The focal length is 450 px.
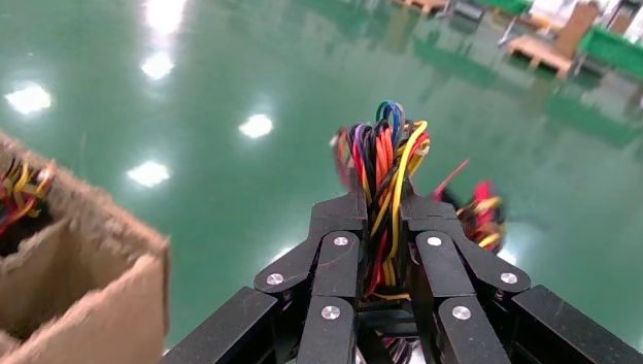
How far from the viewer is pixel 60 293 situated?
373 millimetres

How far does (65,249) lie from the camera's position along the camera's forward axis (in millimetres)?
360

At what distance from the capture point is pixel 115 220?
13.39 inches

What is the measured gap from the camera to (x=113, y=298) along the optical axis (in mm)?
295

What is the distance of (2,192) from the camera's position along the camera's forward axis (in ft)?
1.092

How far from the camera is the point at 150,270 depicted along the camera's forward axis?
1.064 feet

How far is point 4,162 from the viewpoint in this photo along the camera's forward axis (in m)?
0.363

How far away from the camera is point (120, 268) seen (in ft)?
1.136

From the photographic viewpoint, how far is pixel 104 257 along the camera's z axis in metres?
0.349
